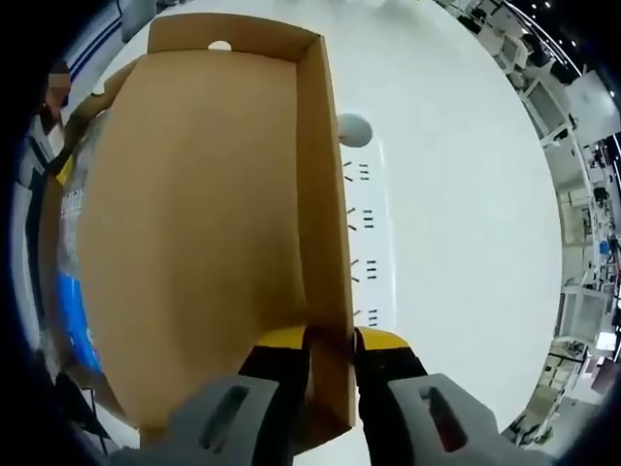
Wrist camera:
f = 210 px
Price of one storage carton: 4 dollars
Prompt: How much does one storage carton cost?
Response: One storage carton costs 4 dollars.

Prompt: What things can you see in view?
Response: I can see a brown cardboard box, a white power strip, a white table, my gripper's fingers and a cluttered room in the background.

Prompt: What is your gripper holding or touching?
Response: The cardboard box's edge

Prompt: In the actual world, the point at (259, 147) is how far from the white power strip located at (368, 223) in millimetres? Leave out the unit.
Response: 105

Prompt: What depth does the camera see the spot located at (194, 223) at in millimetres? Leave out the unit.
Response: 108

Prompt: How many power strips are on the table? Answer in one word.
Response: One

